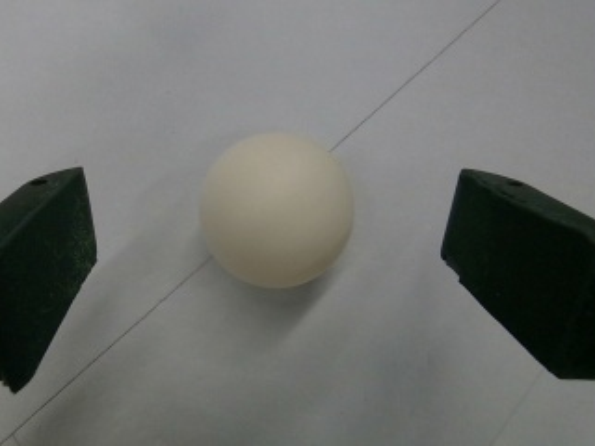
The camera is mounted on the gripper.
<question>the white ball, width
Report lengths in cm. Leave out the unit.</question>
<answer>3.6</answer>
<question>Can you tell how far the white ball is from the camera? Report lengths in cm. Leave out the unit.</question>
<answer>8.9</answer>
